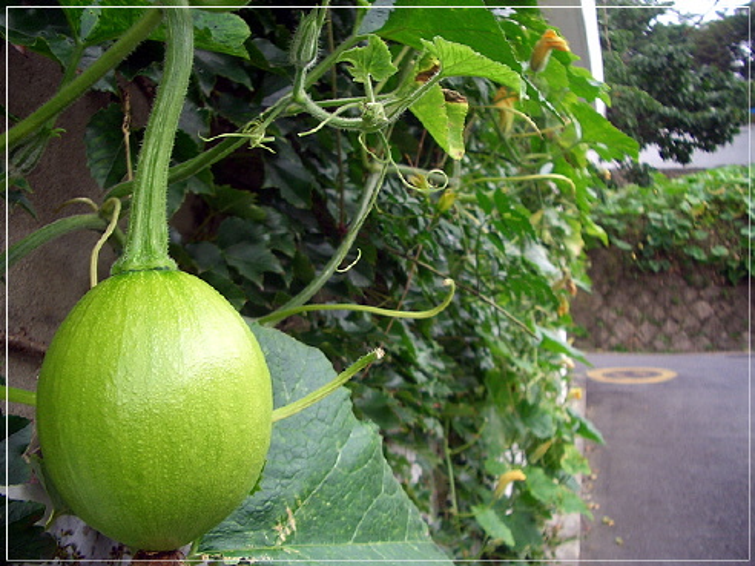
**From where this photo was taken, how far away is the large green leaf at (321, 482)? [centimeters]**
Roughly 53.8 cm.

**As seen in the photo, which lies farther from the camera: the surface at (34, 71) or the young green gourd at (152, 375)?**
The surface at (34, 71).

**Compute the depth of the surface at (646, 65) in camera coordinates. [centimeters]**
Roughly 64.4 cm.

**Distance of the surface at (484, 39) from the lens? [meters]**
Roughly 0.506 m.

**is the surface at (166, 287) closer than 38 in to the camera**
Yes.

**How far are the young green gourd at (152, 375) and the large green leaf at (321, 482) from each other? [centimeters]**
Roughly 15.0 cm.

